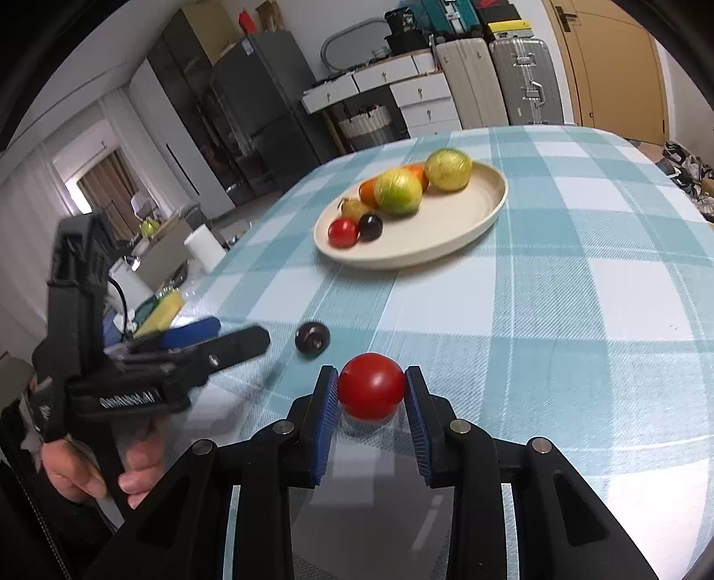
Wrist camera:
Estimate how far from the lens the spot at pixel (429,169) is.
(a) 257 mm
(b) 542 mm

(a)

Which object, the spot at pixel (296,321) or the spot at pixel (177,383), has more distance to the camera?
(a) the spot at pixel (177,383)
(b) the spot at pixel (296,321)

(b)

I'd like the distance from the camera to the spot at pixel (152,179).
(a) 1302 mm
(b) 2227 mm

(b)

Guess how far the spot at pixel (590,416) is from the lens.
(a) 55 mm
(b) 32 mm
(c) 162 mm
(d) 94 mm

(d)

